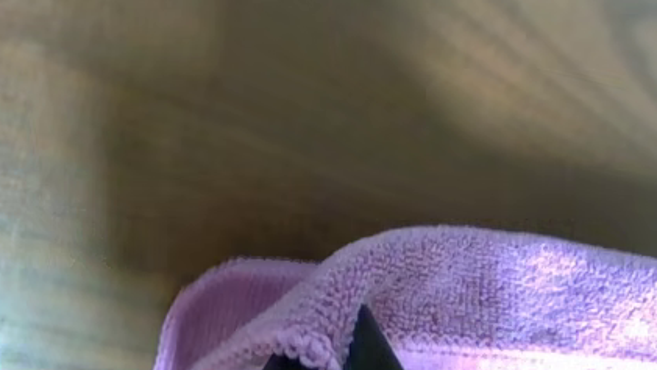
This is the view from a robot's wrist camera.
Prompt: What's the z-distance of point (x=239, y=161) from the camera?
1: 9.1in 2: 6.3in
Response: 2: 6.3in

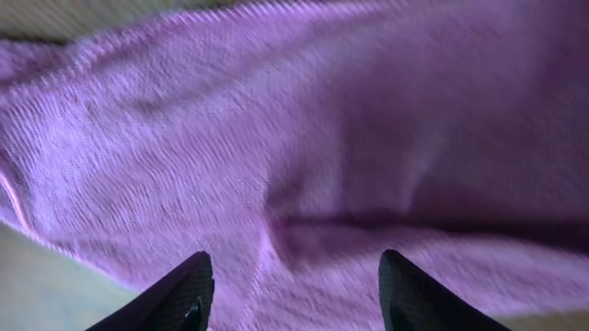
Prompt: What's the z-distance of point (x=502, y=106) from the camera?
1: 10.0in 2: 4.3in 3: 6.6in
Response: 2: 4.3in

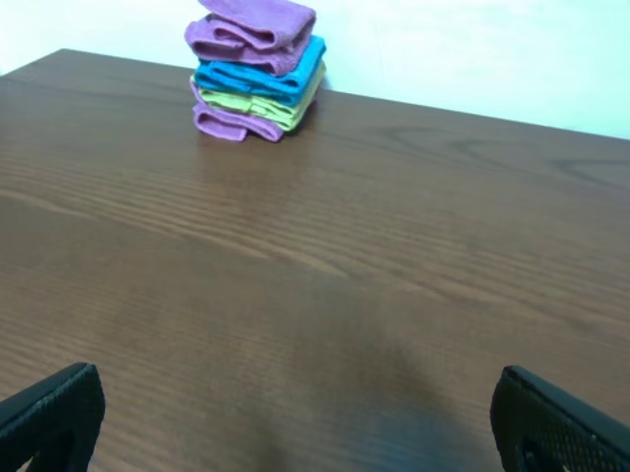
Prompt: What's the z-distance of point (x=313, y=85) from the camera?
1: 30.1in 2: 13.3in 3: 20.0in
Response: 3: 20.0in

